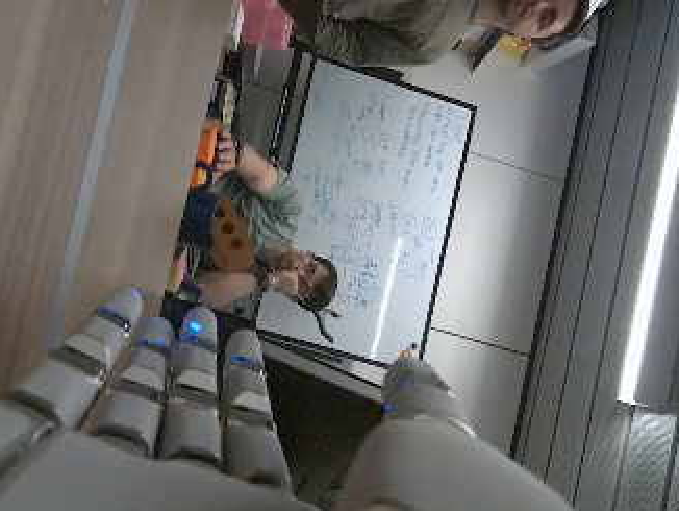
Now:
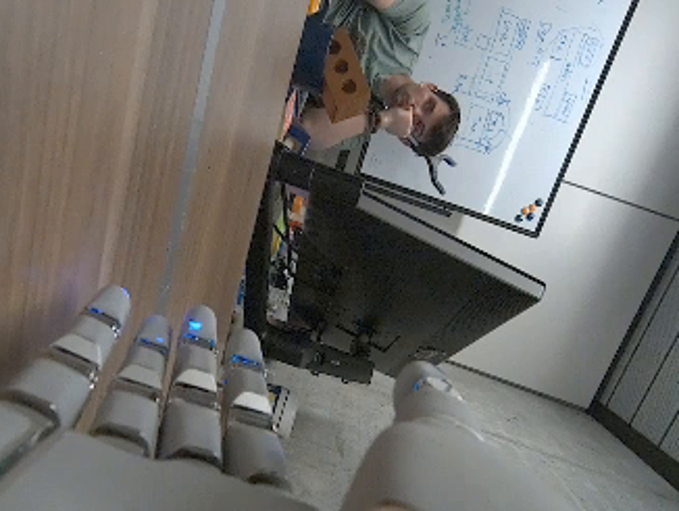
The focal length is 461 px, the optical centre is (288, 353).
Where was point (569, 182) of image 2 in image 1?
[435, 328]
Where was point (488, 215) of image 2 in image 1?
[374, 359]
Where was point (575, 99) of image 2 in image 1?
[427, 262]
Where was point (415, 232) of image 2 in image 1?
[310, 369]
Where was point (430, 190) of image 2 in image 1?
[320, 340]
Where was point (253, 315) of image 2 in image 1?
hidden
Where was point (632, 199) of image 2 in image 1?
[487, 339]
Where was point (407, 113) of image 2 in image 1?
[292, 275]
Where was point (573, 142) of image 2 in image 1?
[432, 296]
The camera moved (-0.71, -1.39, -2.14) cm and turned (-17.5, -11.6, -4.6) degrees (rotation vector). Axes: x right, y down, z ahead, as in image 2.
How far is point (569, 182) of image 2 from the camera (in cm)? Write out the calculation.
Match in image 1: (435, 328)
Lens distortion: small, but non-square pixels can throw off triangulation
Depth by eye: about 204.7 cm
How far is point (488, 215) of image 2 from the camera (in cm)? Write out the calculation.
Match in image 1: (374, 359)
Lens distortion: small, but non-square pixels can throw off triangulation
Depth by eye: about 189.0 cm
